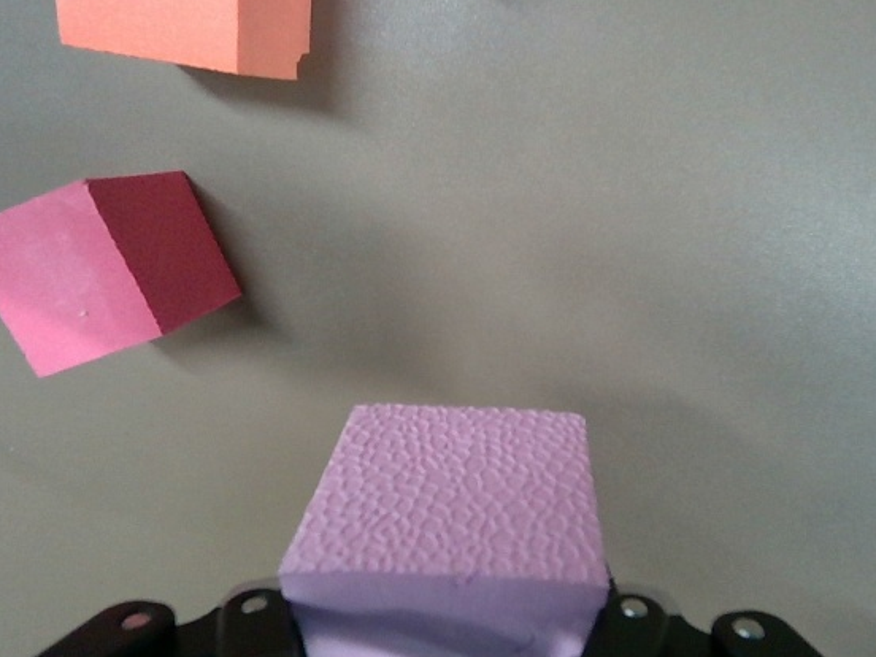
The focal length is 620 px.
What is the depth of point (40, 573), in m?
0.348
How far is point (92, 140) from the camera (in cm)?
26.3
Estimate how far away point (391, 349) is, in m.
0.283
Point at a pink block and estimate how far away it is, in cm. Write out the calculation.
Pixel: (102, 265)
Endpoints: (70, 185), (134, 344)
Size in the image = sqrt((134 - 70)**2 + (344 - 185)**2) = 171 px
True size ~ 5.9 cm
Depth = focal length * true size / size in the image = 620 * 5.9 / 171 = 21.4 cm
